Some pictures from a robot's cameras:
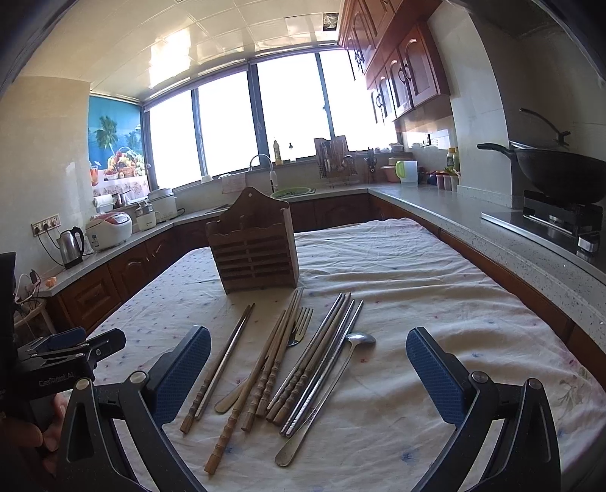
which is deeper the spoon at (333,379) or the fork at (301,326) The fork.
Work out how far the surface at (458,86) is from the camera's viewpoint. 59 cm.
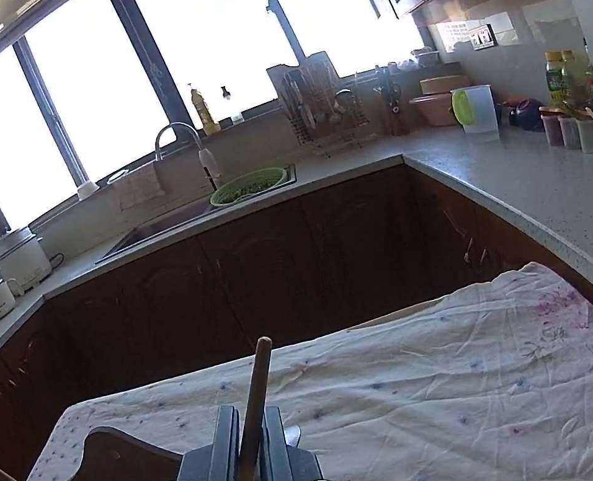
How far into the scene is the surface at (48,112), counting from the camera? 174 cm.
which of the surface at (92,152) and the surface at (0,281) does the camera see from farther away The surface at (92,152).
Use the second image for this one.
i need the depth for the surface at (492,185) 66 cm.
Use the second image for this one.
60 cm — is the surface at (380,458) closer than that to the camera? Yes.
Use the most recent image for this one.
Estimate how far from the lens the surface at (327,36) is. 170 cm.
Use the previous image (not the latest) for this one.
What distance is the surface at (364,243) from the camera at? 57 cm.
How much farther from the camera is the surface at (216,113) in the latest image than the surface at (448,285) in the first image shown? 139 cm.
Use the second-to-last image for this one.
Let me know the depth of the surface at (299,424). 16 cm.
